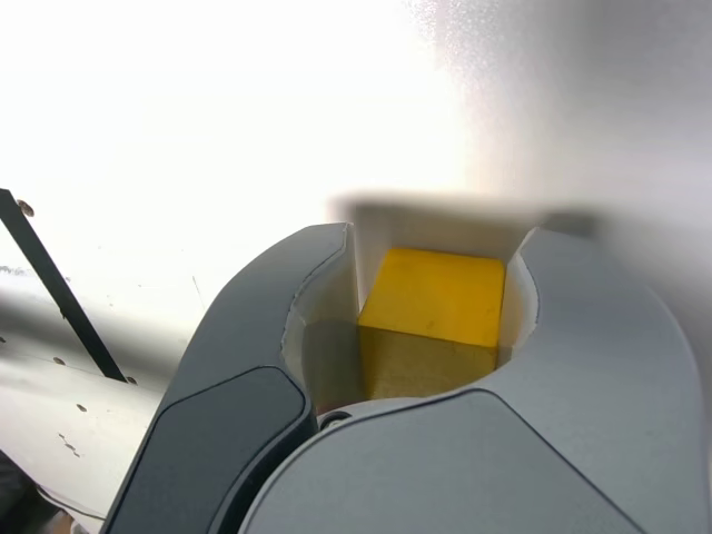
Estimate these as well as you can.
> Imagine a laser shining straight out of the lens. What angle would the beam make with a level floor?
48 degrees
